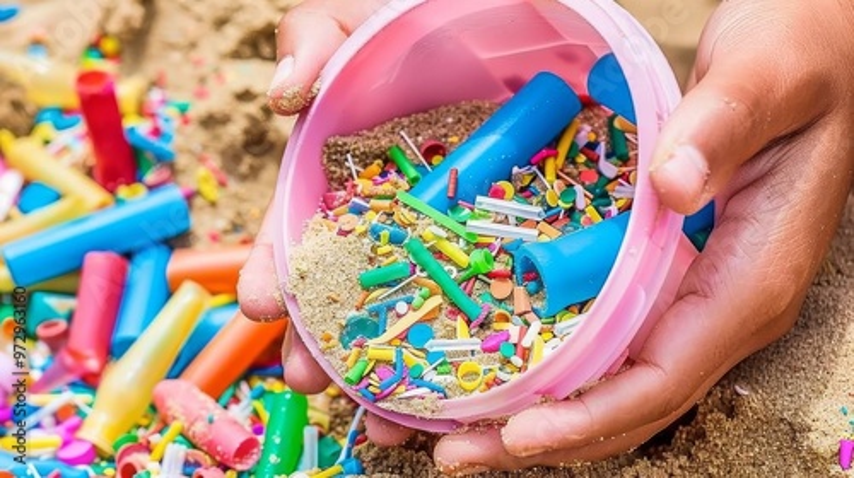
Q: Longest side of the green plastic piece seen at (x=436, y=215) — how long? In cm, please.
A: 2.6 centimetres
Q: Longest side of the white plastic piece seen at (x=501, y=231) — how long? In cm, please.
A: 2.0 centimetres
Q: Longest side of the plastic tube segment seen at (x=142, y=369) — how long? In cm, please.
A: 6.2 centimetres
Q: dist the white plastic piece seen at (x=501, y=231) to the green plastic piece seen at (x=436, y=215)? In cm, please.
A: 1.9 centimetres
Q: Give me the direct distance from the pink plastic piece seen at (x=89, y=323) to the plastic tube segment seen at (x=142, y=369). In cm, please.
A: 3.0 centimetres
